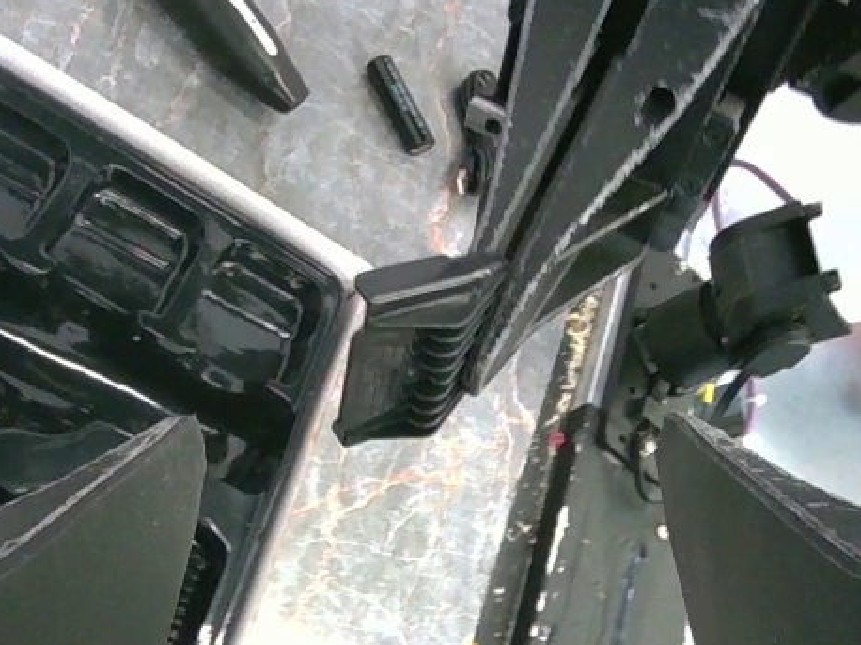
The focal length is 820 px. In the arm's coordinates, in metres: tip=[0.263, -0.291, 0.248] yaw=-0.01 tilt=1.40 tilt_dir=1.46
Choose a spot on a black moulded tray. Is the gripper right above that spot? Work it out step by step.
Black moulded tray: at (2, 299)
Where the gripper would land: (124, 614)
Offset right in the image ≈ -0.073 m
Offset up in the image ≈ 0.104 m
Image right, in the arm's axes = (cos(yaw), sin(yaw)) = (cos(-0.01), sin(-0.01)) = (1.000, -0.010)
Image up, in the arm's axes = (-sin(yaw), cos(yaw)) = (0.010, 1.000)
Move = offset right · image right + offset up · image up = -0.073 · (1.000, -0.010) + 0.104 · (0.010, 1.000) = (-0.072, 0.105) m
Target = tip + move = (0.263, -0.291) + (-0.072, 0.105) = (0.191, -0.186) m
Distance to move = √((-0.072)² + 0.105²) = 0.127 m
Lined up (within 0.02 m)? 0.127 ≥ 0.02, so no
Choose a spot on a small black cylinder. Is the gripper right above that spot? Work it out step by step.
Small black cylinder: at (390, 91)
Where the gripper would land: (124, 614)
Offset right in the image ≈ 0.105 m
Offset up in the image ≈ 0.325 m
Image right, in the arm's axes = (cos(yaw), sin(yaw)) = (cos(-0.01), sin(-0.01)) = (1.000, -0.010)
Image up, in the arm's axes = (-sin(yaw), cos(yaw)) = (0.010, 1.000)
Move = offset right · image right + offset up · image up = 0.105 · (1.000, -0.010) + 0.325 · (0.010, 1.000) = (0.108, 0.324) m
Target = tip + move = (0.263, -0.291) + (0.108, 0.324) = (0.371, 0.033) m
Distance to move = √(0.108² + 0.324²) = 0.342 m
Lined up (within 0.02 m)? 0.342 ≥ 0.02, so no
